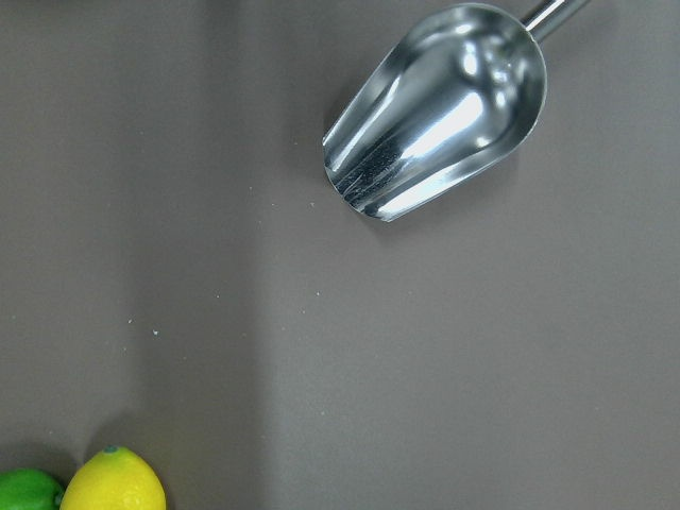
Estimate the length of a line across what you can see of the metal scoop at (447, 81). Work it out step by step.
True span ~ 9.8 cm
Opposite edges: (403, 37), (515, 149)
Span in pixels = sqrt((515 - 403)**2 + (149 - 37)**2) = 158 px
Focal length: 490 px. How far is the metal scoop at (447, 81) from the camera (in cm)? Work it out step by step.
Distance from the camera = focal length * true span / span in pixels = 490 * 9.8 / 158 = 30.4 cm
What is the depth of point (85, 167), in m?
0.34
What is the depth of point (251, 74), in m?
0.33
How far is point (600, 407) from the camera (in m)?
0.36
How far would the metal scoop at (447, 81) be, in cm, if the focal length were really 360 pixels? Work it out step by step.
Distance from the camera = focal length * true span / span in pixels = 360 * 9.8 / 158 = 22.3 cm
